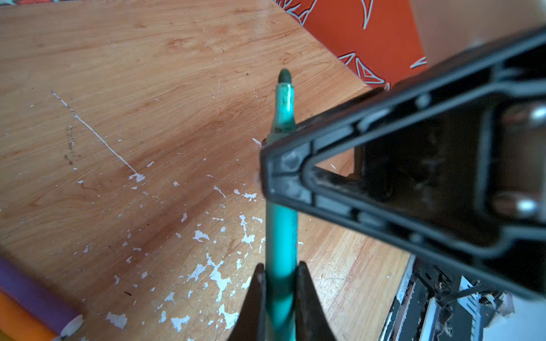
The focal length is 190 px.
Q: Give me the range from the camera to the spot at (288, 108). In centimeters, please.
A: 8.1 centimeters
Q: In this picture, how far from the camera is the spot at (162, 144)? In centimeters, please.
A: 27.5 centimeters
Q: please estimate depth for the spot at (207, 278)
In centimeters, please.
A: 21.8 centimeters
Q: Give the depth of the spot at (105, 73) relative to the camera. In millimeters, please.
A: 300 millimeters
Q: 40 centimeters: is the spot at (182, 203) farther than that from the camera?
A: no
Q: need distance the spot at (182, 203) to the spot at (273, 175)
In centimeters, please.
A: 22.6 centimeters
